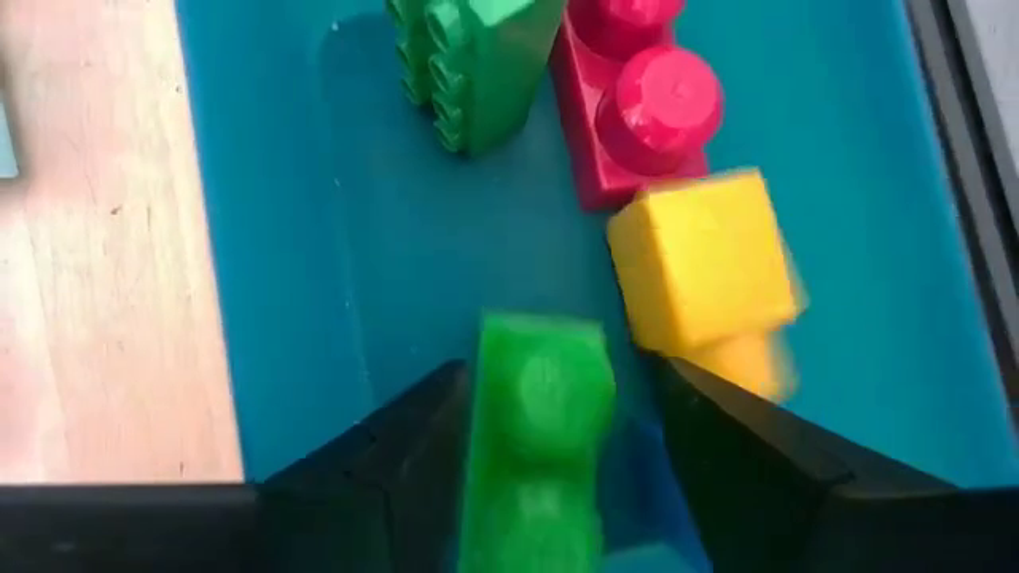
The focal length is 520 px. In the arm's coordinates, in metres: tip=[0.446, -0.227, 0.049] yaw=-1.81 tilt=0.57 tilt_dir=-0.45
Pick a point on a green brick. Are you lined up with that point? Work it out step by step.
Green brick: at (540, 420)
Going straight down, the gripper lands at: (561, 376)
Offset right in the picture ≈ -0.005 m
Offset up in the picture ≈ -0.009 m
Picture right, in the arm's axes = (cos(yaw), sin(yaw)) = (cos(-1.81), sin(-1.81)) = (-0.237, -0.972)
Picture up, in the arm's axes = (-sin(yaw), cos(yaw)) = (0.972, -0.237)
Move = offset right × picture right + offset up × picture up = -0.005 × (-0.237, -0.972) + (-0.009) × (0.972, -0.237) = (-0.008, 0.007) m
Goal = tip + move = (0.446, -0.227) + (-0.008, 0.007) = (0.438, -0.220) m
Length of the move = √((-0.008)² + 0.007²) = 0.011 m
Lined up (within 0.02 m)? 0.011 < 0.02, so yes
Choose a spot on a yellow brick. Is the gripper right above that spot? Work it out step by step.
Yellow brick: at (704, 271)
Going straight down, the gripper lands at: (561, 376)
Offset right in the picture ≈ 0.034 m
Offset up in the picture ≈ 0.024 m
Picture right, in the arm's axes = (cos(yaw), sin(yaw)) = (cos(-1.81), sin(-1.81)) = (-0.237, -0.972)
Picture up, in the arm's axes = (-sin(yaw), cos(yaw)) = (0.972, -0.237)
Move = offset right × picture right + offset up × picture up = 0.034 × (-0.237, -0.972) + 0.024 × (0.972, -0.237) = (0.015, -0.039) m
Goal = tip + move = (0.446, -0.227) + (0.015, -0.039) = (0.461, -0.266) m
Length of the move = √(0.015² + (-0.039)²) = 0.042 m
Lined up (within 0.02 m)? 0.042 ≥ 0.02, so no
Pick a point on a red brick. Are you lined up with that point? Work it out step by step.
Red brick: at (637, 112)
Going straight down, the gripper lands at: (561, 376)
Offset right in the picture ≈ 0.018 m
Offset up in the picture ≈ 0.060 m
Picture right, in the arm's axes = (cos(yaw), sin(yaw)) = (cos(-1.81), sin(-1.81)) = (-0.237, -0.972)
Picture up, in the arm's axes = (-sin(yaw), cos(yaw)) = (0.972, -0.237)
Move = offset right × picture right + offset up × picture up = 0.018 × (-0.237, -0.972) + 0.060 × (0.972, -0.237) = (0.054, -0.032) m
Goal = tip + move = (0.446, -0.227) + (0.054, -0.032) = (0.500, -0.259) m
Length of the move = √(0.054² + (-0.032)²) = 0.063 m
Lined up (within 0.02 m)? 0.063 ≥ 0.02, so no
